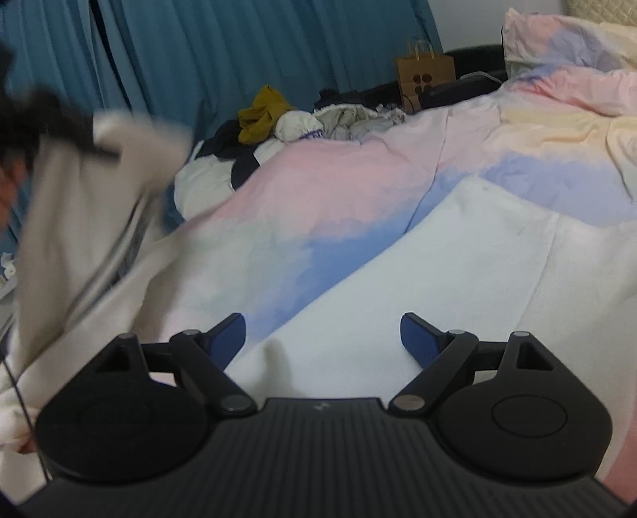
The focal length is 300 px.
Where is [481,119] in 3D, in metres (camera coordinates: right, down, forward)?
(0.257, -0.218, 0.400)

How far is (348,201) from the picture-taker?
0.31 meters

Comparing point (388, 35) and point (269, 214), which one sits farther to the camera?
point (388, 35)

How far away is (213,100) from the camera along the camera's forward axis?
48.41 inches

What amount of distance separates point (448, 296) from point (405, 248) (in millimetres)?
56

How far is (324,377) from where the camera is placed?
166 millimetres

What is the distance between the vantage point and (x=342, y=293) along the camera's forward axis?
21.2cm

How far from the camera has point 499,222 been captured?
0.709ft

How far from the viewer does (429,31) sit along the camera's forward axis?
127.3 cm

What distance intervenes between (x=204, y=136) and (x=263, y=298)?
132.8cm

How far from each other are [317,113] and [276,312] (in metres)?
0.90

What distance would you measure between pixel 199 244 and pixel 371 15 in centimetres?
156.2

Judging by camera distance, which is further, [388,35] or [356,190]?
[388,35]

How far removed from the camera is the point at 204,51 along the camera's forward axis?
1.10m

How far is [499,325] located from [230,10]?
5.316 feet

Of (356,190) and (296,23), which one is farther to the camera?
(296,23)

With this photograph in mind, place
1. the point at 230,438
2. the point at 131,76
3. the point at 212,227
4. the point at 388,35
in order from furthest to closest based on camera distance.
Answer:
the point at 388,35 → the point at 131,76 → the point at 212,227 → the point at 230,438

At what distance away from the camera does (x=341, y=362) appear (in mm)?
172

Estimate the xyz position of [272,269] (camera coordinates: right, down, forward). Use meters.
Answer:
(-0.048, 0.015, 0.265)

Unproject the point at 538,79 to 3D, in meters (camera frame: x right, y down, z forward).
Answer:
(0.495, -0.402, 0.462)

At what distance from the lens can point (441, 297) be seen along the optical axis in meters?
0.19

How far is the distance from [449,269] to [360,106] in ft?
3.06

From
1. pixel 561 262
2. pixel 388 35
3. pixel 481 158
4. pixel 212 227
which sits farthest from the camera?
pixel 388 35
